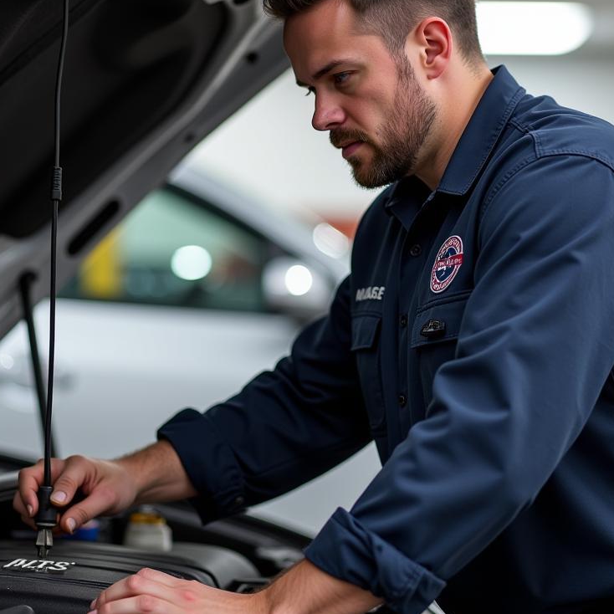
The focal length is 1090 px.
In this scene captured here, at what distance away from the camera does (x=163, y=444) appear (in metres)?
1.80

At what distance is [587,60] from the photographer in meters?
11.1

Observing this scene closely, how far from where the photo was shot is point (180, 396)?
3439 millimetres

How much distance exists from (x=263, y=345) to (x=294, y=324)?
12cm

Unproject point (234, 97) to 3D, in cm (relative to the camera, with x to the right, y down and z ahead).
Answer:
(-14, -40, 207)

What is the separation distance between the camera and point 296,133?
10835mm

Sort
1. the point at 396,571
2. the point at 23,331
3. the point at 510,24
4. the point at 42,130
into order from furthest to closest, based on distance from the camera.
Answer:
the point at 510,24
the point at 23,331
the point at 42,130
the point at 396,571

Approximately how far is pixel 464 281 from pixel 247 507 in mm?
670

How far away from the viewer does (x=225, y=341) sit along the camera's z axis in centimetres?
363

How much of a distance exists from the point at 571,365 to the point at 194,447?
0.80 m

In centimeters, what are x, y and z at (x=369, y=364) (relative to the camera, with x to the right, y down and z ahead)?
(9, 9, 164)

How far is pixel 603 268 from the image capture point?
120cm

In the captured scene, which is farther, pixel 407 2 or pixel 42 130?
pixel 42 130

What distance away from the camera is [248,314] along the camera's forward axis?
374 cm

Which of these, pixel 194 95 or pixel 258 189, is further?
pixel 258 189

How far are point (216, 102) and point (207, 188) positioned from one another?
5.18 feet

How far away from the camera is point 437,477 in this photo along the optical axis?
3.68ft

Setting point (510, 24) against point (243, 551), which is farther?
point (510, 24)

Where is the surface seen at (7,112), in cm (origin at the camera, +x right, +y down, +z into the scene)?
(-48, -31, 173)

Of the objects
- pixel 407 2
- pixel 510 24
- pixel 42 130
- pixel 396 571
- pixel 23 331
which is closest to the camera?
pixel 396 571

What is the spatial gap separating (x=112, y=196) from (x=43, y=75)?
1.47 ft

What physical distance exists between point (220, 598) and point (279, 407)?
0.63 meters

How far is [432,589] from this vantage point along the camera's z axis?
1.13 m
